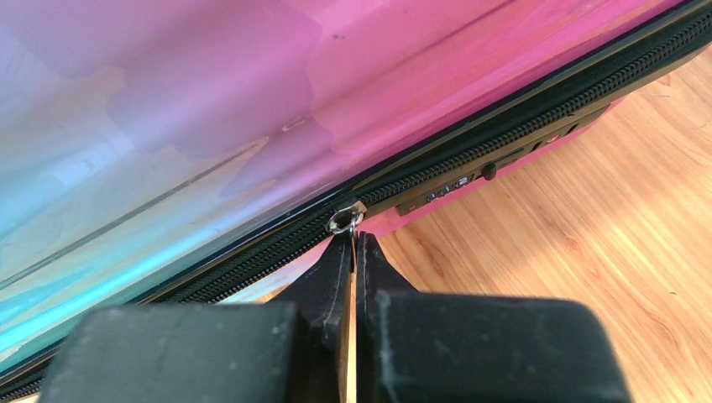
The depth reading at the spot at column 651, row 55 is 11.6 centimetres.
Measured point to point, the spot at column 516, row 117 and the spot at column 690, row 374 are 19.2 centimetres apart.
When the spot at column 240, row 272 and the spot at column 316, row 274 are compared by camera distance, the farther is the spot at column 240, row 272.
